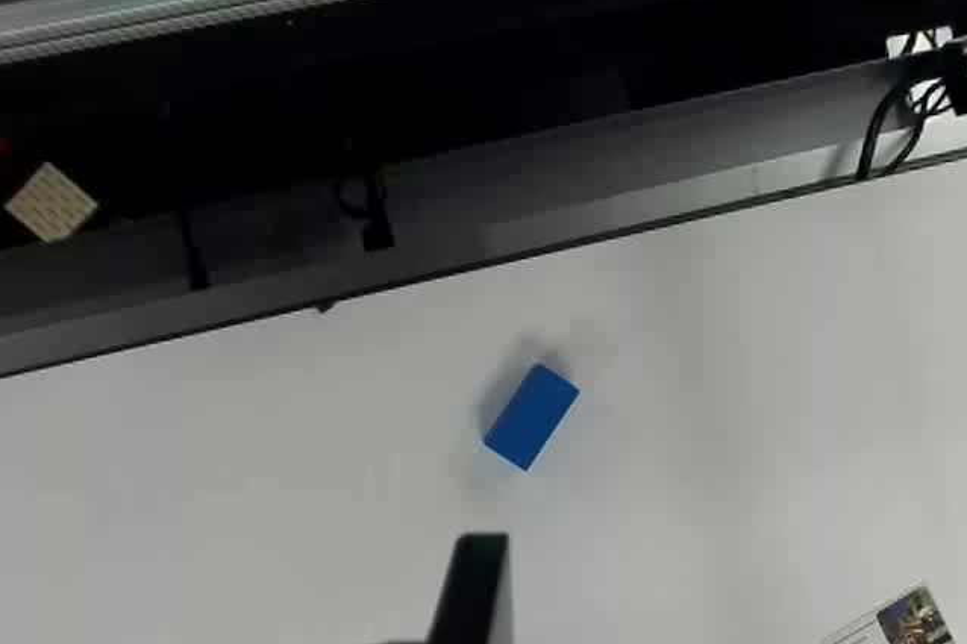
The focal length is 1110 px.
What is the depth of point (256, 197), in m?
0.993
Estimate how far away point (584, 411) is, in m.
0.703
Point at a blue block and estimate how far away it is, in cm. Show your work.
Pixel: (529, 418)
Edge pixels: (504, 456), (558, 375)
Span in the image = sqrt((558 - 504)^2 + (456 - 375)^2) = 97 px
True span ≈ 6.0 cm
Depth = focal length * true span / span in the image = 1110 * 6.0 / 97 = 68.7 cm
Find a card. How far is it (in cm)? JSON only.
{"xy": [893, 641], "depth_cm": 74.7}
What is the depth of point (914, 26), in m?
1.081
